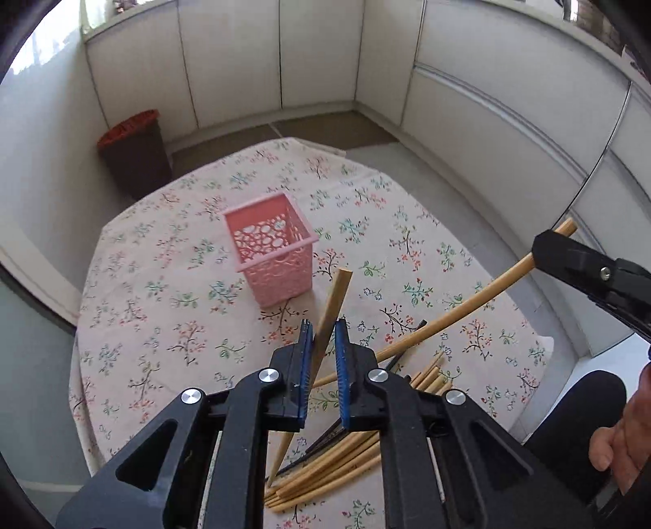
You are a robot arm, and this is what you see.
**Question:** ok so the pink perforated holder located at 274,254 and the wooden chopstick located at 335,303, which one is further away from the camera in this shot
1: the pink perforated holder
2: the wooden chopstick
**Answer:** 1

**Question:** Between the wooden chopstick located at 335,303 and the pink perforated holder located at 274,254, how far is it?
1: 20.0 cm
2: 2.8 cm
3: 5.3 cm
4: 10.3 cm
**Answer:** 4

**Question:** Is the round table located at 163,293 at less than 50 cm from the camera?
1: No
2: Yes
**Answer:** 2

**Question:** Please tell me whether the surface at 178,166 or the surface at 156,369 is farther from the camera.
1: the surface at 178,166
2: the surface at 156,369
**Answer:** 1

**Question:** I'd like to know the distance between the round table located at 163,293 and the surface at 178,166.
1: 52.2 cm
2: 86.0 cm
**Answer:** 2

